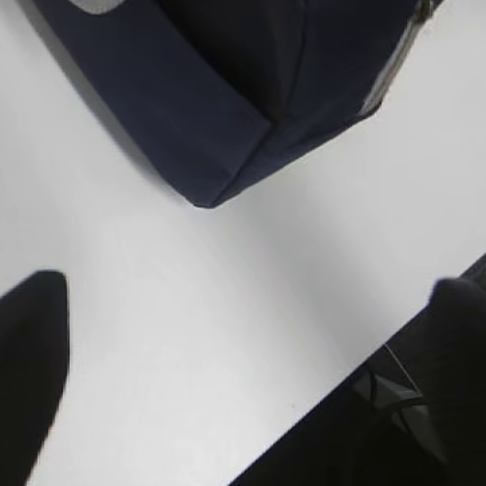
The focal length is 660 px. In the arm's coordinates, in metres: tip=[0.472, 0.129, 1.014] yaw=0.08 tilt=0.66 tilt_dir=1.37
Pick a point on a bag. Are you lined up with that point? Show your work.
Bag: at (255, 0)
Where the gripper would land if lowered vertically: (149, 340)
Error right in the picture ≈ 0.016 m
Error up in the picture ≈ 0.107 m
Picture right, in the arm's axes = (cos(yaw), sin(yaw)) = (cos(0.08), sin(0.08)) = (0.997, 0.080)
Picture up, in the arm's axes = (-sin(yaw), cos(yaw)) = (-0.080, 0.997)
Move = error right × picture right + error up × picture up = 0.016 × (0.997, 0.080) + 0.107 × (-0.080, 0.997) = (0.007, 0.108) m
Goal = tip + move = (0.472, 0.129) + (0.007, 0.108) = (0.479, 0.237) m
Distance to move = √(0.007² + 0.108²) = 0.108 m
Lined up (within 0.02 m)? 0.108 ≥ 0.02, so no
